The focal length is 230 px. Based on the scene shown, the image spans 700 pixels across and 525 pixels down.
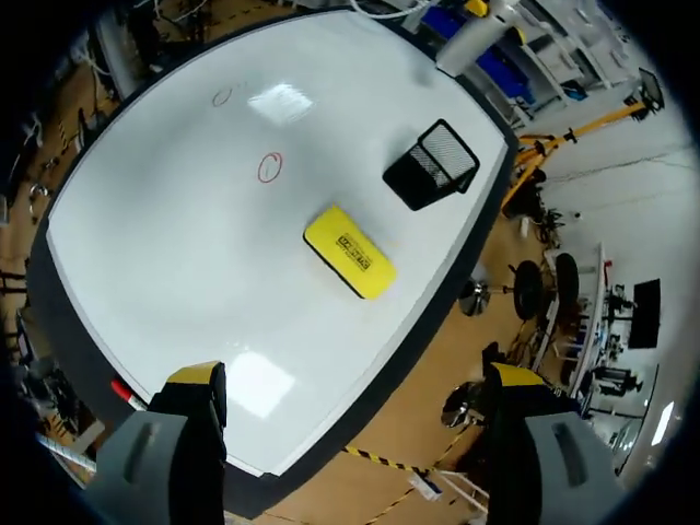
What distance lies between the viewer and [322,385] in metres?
0.26

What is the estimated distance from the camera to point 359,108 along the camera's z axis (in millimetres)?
300

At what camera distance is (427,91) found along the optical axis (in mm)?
362

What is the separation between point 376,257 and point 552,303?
8.281 feet

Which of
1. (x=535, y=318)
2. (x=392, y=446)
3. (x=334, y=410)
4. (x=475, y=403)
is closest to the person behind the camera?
(x=334, y=410)

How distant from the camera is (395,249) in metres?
0.30

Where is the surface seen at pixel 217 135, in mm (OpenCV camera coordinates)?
(-182, -174, 225)

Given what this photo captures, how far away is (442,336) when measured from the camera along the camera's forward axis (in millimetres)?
1294

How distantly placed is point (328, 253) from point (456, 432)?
1.88 metres

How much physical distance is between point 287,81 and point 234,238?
262 millimetres

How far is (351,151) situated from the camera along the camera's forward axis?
0.949 ft

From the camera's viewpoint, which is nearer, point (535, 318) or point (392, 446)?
point (392, 446)

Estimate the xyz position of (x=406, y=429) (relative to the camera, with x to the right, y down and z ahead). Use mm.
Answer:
(320, 1022, 1175)

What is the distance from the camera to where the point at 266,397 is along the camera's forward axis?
0.23 m

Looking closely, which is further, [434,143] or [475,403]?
[475,403]

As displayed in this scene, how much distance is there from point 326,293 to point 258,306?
0.262 ft

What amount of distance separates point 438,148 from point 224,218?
28.0 centimetres

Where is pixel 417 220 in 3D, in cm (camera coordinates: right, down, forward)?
(8.8, -6.8, 31.7)

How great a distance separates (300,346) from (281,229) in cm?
13.6

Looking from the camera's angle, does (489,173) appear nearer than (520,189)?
Yes

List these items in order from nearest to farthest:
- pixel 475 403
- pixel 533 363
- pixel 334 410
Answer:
pixel 334 410, pixel 475 403, pixel 533 363

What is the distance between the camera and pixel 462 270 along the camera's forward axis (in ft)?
1.14

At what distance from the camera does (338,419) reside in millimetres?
261
